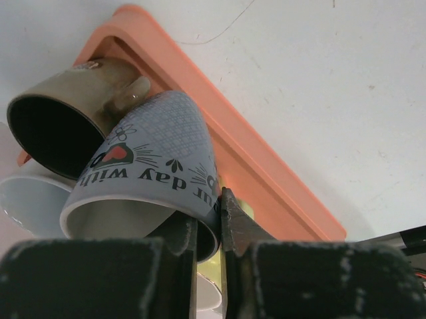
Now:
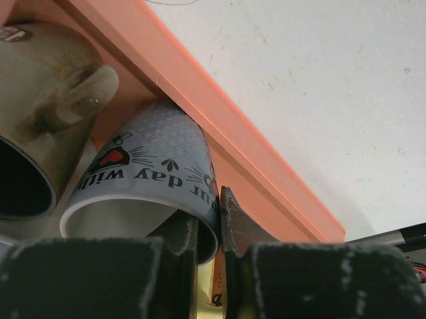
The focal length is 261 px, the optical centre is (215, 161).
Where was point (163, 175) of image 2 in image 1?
moved
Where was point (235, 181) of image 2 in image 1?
[241, 177]
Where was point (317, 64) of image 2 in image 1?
[300, 82]
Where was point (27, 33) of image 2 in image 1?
[100, 63]
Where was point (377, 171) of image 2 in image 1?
[364, 173]
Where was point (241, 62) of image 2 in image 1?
[242, 82]
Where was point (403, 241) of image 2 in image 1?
[404, 245]
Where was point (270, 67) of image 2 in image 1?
[264, 85]
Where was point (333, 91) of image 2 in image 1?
[315, 103]
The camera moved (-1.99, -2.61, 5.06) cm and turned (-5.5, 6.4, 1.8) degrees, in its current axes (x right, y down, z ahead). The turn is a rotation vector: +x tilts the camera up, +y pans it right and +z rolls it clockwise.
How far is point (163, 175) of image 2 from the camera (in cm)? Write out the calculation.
Same point in image 1: it moved, so can't triangulate
Depth by eye ≈ 10.4 cm
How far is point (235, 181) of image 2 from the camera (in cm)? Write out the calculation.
Same point in image 1: (241, 177)
Lens distortion: small
With the camera's turn undone = (241, 177) rotated by (5.5, -6.4, -1.8) degrees = (212, 152)
Disparity in y = 152 - 181 = -29 px
Pixels from centre = 152 - 161 = -9 px
Depth = (focal length * move down - pixels from centre * move ahead) / disparity = (261 * (-2.61) - (-9) * 5.06) / (-29) = (-681.21 - (-45.54)) / (-29) = -635.67 / (-29) = 21.9 cm
